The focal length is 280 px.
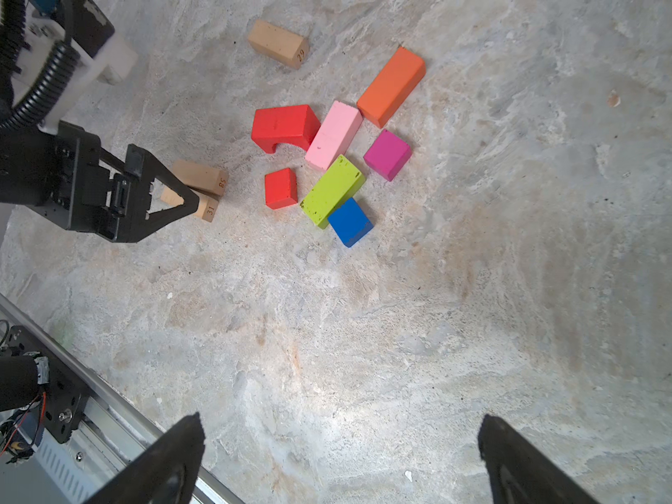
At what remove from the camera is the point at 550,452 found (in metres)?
0.184

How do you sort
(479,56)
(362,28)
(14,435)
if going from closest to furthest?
(479,56) < (362,28) < (14,435)

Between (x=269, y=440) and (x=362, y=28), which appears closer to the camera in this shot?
(x=269, y=440)

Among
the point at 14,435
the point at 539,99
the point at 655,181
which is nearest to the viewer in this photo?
the point at 655,181

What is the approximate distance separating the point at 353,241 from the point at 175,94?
330mm

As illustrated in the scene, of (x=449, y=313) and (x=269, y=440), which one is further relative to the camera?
(x=269, y=440)

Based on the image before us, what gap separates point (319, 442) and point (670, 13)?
40.3 centimetres

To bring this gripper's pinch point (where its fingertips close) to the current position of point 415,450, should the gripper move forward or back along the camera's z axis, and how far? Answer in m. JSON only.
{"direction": "forward", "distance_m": 0.123}

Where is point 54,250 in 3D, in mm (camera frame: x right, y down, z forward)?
(-433, -2, 441)

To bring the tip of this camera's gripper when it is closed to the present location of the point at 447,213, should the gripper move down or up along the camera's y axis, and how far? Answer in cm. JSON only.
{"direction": "up", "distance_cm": 8.5}

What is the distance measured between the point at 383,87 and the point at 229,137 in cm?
18.9

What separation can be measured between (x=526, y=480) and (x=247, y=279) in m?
0.275

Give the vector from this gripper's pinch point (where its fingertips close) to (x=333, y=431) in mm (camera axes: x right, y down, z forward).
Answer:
(-2, 91, 149)

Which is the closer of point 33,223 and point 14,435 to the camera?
point 14,435

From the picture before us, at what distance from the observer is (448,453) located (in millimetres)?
206

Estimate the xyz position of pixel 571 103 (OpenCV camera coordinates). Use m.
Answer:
(0.180, -0.105, 0.222)

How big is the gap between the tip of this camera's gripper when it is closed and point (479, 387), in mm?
164

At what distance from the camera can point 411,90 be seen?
27.2 cm

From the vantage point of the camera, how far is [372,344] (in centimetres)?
24.2

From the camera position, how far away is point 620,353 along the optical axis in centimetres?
18.2

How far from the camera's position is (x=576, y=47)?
0.228 meters

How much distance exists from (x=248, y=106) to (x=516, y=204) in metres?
0.302

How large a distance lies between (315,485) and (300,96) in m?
0.359

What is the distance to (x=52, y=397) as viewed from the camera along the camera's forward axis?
0.366 m

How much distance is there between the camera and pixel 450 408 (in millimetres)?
211

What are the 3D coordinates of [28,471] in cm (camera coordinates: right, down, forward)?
(-41.9, 27.9, 36.9)

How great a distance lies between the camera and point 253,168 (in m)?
0.325
